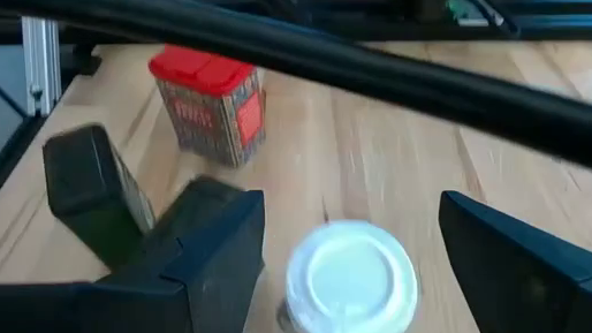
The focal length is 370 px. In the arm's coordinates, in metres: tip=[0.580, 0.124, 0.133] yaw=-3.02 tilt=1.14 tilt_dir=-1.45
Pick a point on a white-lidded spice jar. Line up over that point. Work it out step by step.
White-lidded spice jar: at (353, 272)
Spot straight below the gripper: (349, 247)
Offset right in the image ≈ 0.001 m
Offset up in the image ≈ -0.008 m
Image right, in the arm's axes = (cos(yaw), sin(yaw)) = (cos(-3.02), sin(-3.02)) = (-0.993, -0.121)
Image up, in the arm's axes = (-sin(yaw), cos(yaw)) = (0.121, -0.993)
Move = offset right · image right + offset up · image up = 0.001 · (-0.993, -0.121) + (-0.008) · (0.121, -0.993) = (-0.002, 0.008) m
Target = tip + move = (0.580, 0.124) + (-0.002, 0.008) = (0.578, 0.132) m
Length of the move = √((-0.002)² + 0.008²) = 0.008 m
Lined up before moving (within 0.02 m)? 0.008 < 0.02, so yes
